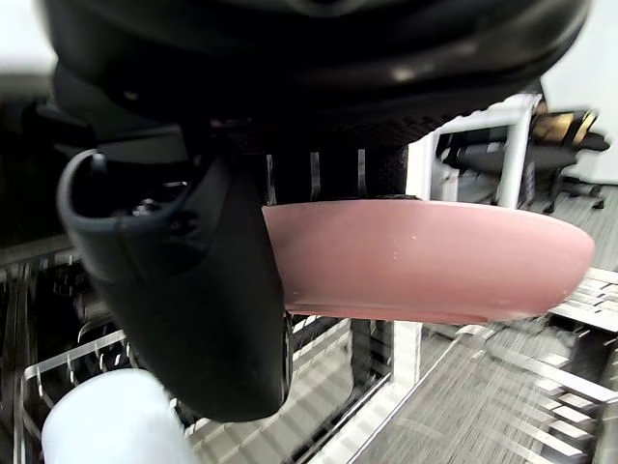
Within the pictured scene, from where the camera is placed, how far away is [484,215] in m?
0.08

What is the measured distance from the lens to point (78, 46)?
43 millimetres

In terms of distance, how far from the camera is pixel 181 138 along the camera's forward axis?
0.05m

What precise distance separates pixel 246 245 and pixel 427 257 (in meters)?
0.05

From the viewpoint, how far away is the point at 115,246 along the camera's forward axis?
0.05 m

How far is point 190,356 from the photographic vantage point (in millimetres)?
63

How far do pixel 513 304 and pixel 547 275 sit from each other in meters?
0.01

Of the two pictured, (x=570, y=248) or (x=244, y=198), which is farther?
(x=570, y=248)

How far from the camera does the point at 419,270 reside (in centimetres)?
8.5

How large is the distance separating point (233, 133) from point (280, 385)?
66 mm

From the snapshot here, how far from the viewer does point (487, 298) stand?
8.7cm

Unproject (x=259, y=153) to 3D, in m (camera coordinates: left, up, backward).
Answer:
(0.014, 0.021, -0.074)

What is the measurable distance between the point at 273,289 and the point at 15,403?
31.2 cm

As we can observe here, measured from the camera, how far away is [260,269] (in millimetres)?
67

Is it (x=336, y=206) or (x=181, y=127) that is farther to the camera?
(x=336, y=206)

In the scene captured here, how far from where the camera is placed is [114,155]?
5.4cm

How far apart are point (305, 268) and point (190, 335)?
36mm

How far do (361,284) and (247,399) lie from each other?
43 millimetres

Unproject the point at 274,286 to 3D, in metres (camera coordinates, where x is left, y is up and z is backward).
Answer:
(0.010, -0.013, -0.074)

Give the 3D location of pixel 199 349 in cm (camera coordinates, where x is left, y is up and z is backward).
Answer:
(2.5, -2.4, -6.2)
